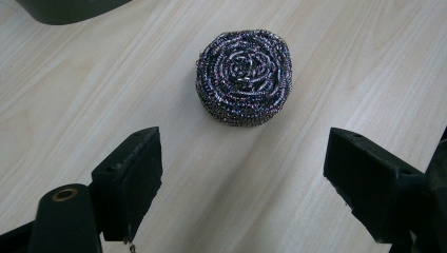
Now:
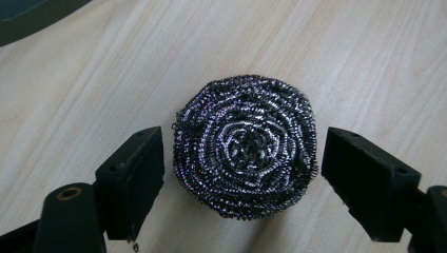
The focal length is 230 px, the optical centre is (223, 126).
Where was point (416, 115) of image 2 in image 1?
[377, 76]
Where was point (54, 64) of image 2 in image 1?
[115, 33]
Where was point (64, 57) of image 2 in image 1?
[122, 28]
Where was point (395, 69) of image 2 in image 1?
[360, 44]
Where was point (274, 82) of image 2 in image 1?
[264, 32]
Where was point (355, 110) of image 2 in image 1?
[329, 71]
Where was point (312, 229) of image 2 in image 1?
[295, 153]
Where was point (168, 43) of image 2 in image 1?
[194, 22]
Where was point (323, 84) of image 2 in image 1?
[305, 53]
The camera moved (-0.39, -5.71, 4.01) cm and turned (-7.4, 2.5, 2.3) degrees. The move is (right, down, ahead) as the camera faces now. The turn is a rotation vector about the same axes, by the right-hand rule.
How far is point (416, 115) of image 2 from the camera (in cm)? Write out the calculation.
Same point in image 1: (377, 76)
Lens distortion: small
Corrected for the turn = (377, 76) rotated by (7.4, -2.5, -2.3) degrees = (366, 40)
Shift in y = 40 − 115 = -75 px
Pixels from centre = 40 − 126 = -86 px
Depth = (focal length × move down − pixels from centre × move ahead) / shift = (230 × (-5.71) − (-86) × 4.01) / (-75) = (-1313.3 − (-344.86)) / (-75) = -968.44 / (-75) = 12.9 cm
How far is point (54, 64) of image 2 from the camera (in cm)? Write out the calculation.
Same point in image 1: (115, 33)
Lens distortion: small
Corrected for the turn = (115, 33) rotated by (7.4, -2.5, -2.3) degrees = (90, -1)
Shift in y = -1 − 64 = -65 px
Pixels from centre = -1 − 126 = -127 px
Depth = (focal length × move down − pixels from centre × move ahead) / shift = (230 × (-5.71) − (-127) × 4.01) / (-65) = (-1313.3 − (-509.27)) / (-65) = -804.03 / (-65) = 12.4 cm
